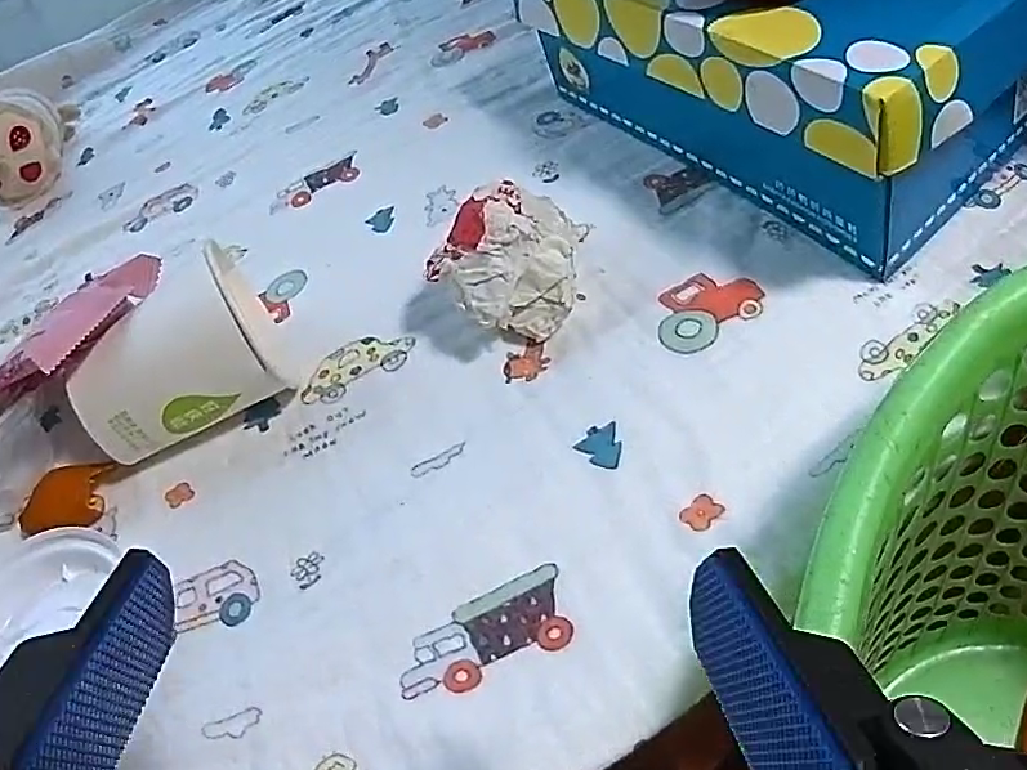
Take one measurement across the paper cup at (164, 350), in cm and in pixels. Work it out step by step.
True size ≈ 5.7 cm
Edge pixels: (140, 303), (205, 427)
Size in the image = √((205 − 140)² + (427 − 303)²) = 140 px
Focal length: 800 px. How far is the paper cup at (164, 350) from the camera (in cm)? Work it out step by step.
Depth = focal length × true size ÷ size in the image = 800 × 5.7 ÷ 140 = 32.6 cm
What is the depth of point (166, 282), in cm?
31.6
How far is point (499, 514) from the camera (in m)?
0.262
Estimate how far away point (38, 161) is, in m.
0.543
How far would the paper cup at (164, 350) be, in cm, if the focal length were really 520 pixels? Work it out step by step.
Depth = focal length × true size ÷ size in the image = 520 × 5.7 ÷ 140 = 21.2 cm
